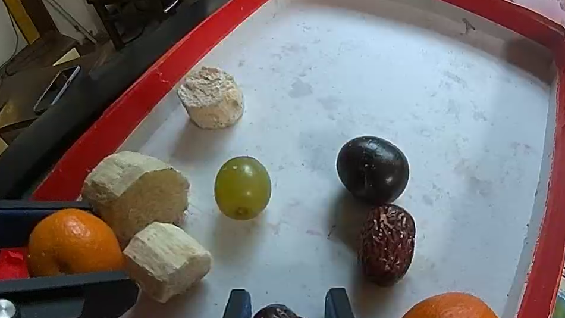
If this image had been mistakenly mirrored left-to-right, on which side of the green grape located at (242, 188) would the dark plum appear, left or right?
Left.

If the gripper is at the image centre, which way, right or left, must it move in the image to reach the dark plum?
Right.

Tap the orange located at (73, 243) on its right side, camera view. Does the orange located at (73, 243) end up farther or closer, relative to the green grape located at (242, 188)?
Farther.

Suppose a toy car drives from the orange located at (73, 243) straight to the photo's left side. Does it have to cross the middle of the photo?
No.

Treated as a south-up map, would the dark plum lie to the north of the orange located at (73, 243)?
No.

